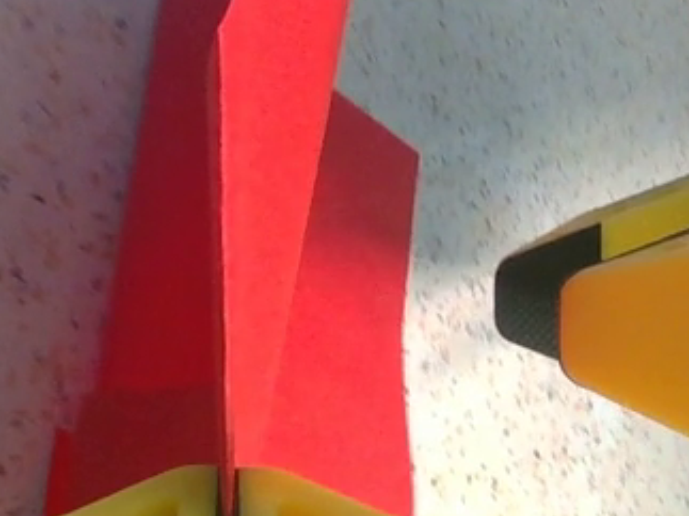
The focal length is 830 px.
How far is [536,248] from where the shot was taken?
164 mm

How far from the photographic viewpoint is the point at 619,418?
308 millimetres

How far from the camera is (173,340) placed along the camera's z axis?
0.505 ft

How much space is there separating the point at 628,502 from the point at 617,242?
16.9 cm

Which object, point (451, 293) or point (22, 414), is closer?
point (22, 414)

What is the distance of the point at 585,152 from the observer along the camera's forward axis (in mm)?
324

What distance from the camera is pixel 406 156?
9.09 inches

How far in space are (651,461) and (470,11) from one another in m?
0.17

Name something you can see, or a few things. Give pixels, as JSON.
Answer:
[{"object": "sheet", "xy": [293, 122]}]

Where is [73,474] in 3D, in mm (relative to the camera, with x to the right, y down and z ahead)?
(-46, 37, 138)

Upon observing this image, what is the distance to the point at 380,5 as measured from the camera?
9.18 inches

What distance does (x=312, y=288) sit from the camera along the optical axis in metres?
0.19

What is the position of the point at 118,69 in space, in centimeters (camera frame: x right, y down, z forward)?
(-4.4, -3.7, 15.7)

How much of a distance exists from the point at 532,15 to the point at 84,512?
27.3cm

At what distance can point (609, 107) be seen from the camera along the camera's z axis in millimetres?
348

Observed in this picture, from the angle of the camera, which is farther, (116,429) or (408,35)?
(408,35)

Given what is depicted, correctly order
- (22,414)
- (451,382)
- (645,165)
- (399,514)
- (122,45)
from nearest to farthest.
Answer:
(22,414)
(122,45)
(399,514)
(451,382)
(645,165)
